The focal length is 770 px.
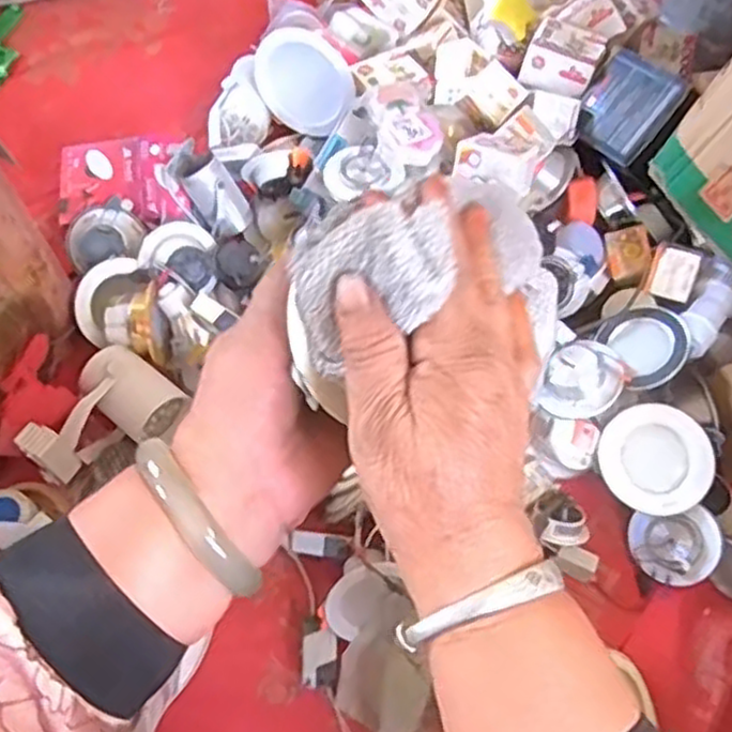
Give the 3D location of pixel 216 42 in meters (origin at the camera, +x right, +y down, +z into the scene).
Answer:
(-0.229, -0.497, 1.185)

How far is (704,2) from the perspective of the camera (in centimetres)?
105.9

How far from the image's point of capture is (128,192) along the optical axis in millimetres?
948

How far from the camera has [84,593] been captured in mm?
277

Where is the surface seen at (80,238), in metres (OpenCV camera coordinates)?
(-0.343, -0.154, 0.928)

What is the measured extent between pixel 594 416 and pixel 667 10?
2.162 ft

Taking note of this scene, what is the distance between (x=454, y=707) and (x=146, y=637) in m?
0.116

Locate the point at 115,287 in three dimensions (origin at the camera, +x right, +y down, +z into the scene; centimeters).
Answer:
(-28.9, -9.1, 88.9)

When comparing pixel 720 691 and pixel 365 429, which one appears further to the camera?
pixel 720 691

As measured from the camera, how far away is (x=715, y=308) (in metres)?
0.843

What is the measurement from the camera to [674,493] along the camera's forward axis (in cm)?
78.9

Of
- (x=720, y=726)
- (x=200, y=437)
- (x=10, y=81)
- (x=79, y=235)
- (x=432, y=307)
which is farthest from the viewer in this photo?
(x=10, y=81)

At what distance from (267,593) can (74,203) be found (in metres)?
0.528

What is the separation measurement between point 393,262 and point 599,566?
25.86 inches

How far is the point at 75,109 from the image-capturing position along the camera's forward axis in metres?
1.086

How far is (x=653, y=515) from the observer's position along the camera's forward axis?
79.8 centimetres

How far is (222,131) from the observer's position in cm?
101.1

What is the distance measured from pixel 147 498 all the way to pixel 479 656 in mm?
138

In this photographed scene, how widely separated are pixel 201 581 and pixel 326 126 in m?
0.808

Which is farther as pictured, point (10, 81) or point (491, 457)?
point (10, 81)

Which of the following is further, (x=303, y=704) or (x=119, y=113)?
(x=119, y=113)

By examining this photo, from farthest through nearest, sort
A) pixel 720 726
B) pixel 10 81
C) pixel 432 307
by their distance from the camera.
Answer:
pixel 10 81, pixel 720 726, pixel 432 307

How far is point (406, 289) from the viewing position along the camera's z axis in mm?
256
